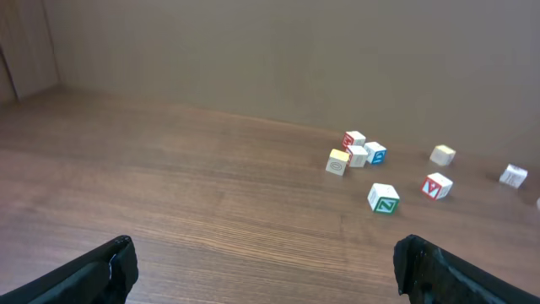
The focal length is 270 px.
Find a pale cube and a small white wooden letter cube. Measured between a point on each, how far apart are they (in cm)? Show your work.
Pale cube: pixel (383, 198), depth ~ 38.0 cm
Small white wooden letter cube: pixel (512, 177), depth ~ 51.4 cm
Difference across the image ~ 30.3 cm
Depth difference = 51.4 - 38.0 = 13.4 cm
Distance = sqrt(difference across the image**2 + depth difference**2) = sqrt(30.3**2 + 13.4**2) = 33.1 cm
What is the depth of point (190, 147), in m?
0.47
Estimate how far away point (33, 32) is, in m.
0.54
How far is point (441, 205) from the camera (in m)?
0.43
